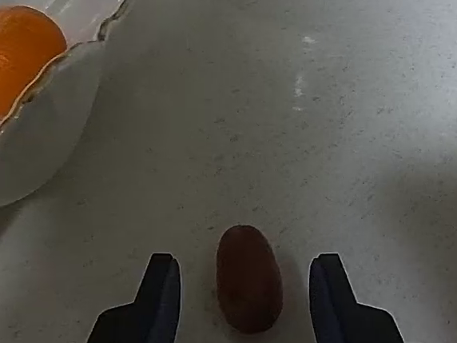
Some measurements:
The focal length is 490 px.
If a hand at the photo's centre retreats from the bowl located at [26, 151], does it go left or right? right
Which way should the camera pan to push the bowl located at [26, 151] further from the centre of the view, right or left? right
